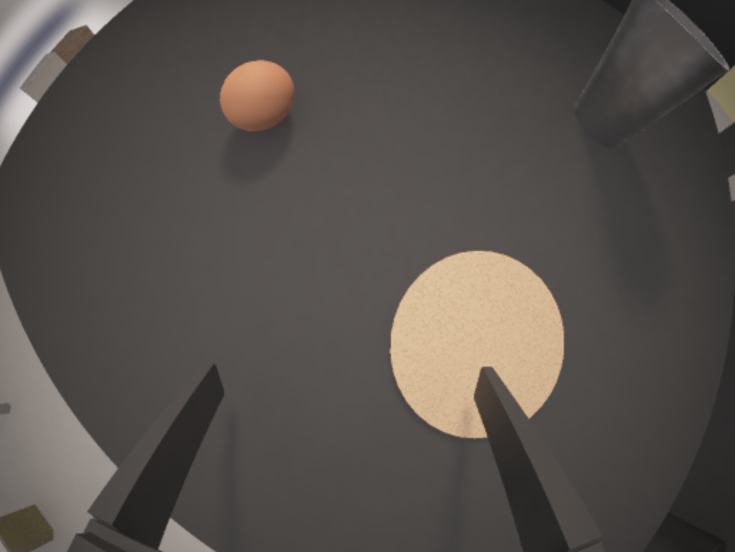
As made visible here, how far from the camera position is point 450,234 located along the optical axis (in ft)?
0.482

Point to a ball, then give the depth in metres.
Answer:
[257,96], 0.129 metres

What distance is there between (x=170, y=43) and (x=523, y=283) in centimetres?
37.7

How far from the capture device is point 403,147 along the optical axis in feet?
0.520

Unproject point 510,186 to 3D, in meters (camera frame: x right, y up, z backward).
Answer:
(0.079, 0.051, -0.152)

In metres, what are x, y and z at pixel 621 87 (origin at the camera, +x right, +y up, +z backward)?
(0.148, 0.116, -0.111)

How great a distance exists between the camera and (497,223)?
5.81 inches

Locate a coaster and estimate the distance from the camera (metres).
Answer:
(474, 333), 0.132 metres

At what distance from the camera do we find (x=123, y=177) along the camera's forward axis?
165mm

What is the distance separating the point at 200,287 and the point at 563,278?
19.4 centimetres

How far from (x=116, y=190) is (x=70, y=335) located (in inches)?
4.38

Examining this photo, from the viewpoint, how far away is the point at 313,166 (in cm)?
15.7

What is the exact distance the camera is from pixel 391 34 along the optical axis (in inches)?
7.21

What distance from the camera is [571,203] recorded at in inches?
5.90

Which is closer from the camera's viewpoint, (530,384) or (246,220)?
(530,384)

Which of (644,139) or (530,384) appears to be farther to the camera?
(644,139)

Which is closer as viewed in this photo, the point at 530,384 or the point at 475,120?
the point at 530,384

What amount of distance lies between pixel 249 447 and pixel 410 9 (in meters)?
0.340

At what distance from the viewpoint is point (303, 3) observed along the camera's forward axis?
0.200 meters

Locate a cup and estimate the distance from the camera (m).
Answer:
[621,94], 0.114 m
